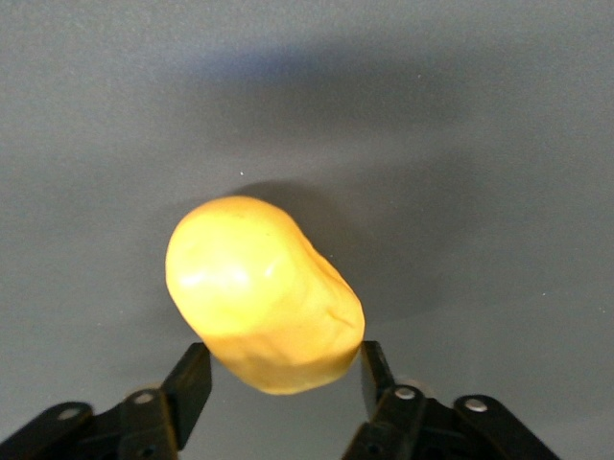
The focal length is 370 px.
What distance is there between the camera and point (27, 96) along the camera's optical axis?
132 mm

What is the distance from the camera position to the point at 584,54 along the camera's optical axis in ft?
0.458

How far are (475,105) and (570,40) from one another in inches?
1.52

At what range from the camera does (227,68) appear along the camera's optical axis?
0.133m

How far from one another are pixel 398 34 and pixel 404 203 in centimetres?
6.7

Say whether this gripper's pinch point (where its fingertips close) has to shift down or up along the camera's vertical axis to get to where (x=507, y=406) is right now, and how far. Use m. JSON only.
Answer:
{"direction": "down", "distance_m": 0.050}

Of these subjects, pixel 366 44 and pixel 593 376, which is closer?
pixel 366 44

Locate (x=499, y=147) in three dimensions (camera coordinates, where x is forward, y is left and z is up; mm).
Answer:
(154, -79, 36)

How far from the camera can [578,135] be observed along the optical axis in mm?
155

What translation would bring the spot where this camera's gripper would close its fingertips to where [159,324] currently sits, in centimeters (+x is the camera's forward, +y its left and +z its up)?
(2.2, 6.5, 1.7)

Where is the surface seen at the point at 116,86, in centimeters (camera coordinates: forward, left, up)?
(13.3, 7.0, 5.3)

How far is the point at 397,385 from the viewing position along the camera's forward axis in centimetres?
12.1

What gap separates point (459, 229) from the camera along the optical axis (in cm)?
17.2

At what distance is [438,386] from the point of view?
224 millimetres

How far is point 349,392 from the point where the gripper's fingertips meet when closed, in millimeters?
73

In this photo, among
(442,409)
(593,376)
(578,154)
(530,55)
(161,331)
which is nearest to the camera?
(442,409)

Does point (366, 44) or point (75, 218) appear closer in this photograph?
point (366, 44)

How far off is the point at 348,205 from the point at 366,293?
5.0 cm

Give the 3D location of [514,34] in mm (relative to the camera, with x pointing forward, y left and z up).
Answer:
(134, -75, 73)

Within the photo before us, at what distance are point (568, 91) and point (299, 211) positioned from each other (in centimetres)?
11.7

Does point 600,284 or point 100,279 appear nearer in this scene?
point 100,279

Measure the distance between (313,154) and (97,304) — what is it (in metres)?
0.126

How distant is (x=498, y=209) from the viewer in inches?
6.64

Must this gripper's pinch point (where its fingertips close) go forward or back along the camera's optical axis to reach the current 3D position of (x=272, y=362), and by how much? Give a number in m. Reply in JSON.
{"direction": "back", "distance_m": 0.031}

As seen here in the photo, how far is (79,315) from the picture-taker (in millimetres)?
180

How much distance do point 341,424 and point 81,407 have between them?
0.170m

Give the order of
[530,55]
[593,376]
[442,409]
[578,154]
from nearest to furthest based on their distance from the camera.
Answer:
[442,409] → [530,55] → [578,154] → [593,376]
